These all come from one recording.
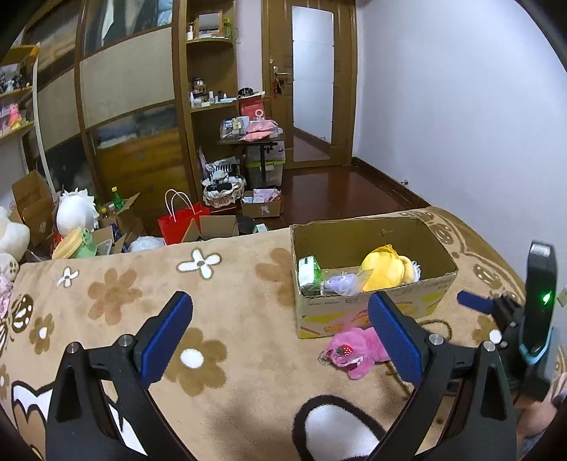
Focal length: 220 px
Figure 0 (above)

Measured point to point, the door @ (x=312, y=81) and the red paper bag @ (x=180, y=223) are 171.6 centimeters apart.
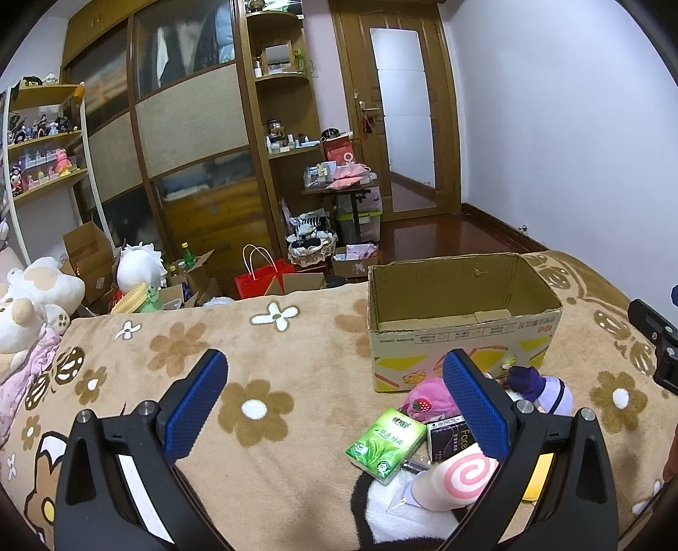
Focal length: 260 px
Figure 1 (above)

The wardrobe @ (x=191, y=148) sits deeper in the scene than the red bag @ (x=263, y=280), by 15.4 centimeters.
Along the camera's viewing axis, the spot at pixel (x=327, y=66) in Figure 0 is 156.6 centimeters out.
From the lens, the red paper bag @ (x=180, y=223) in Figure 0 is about 83.8 centimeters away.
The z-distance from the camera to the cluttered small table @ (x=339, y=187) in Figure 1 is 116.0 centimeters.
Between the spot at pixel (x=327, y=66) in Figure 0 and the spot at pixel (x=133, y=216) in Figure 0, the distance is 199.5 centimeters.
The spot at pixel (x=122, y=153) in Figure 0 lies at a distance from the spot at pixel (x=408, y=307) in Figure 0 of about 158.6 centimeters.
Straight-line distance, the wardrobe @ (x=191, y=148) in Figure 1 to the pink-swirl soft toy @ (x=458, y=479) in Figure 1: 153.9 centimeters.
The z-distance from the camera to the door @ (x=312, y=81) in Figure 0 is 164.8 centimeters.
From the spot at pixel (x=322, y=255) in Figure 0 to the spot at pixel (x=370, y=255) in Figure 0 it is 8.8 centimeters.
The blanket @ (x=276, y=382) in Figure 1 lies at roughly 35.3 centimeters from the camera.
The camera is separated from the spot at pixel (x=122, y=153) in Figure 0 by 108.0 centimeters.
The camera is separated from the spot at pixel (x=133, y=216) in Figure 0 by 104.5 centimeters.
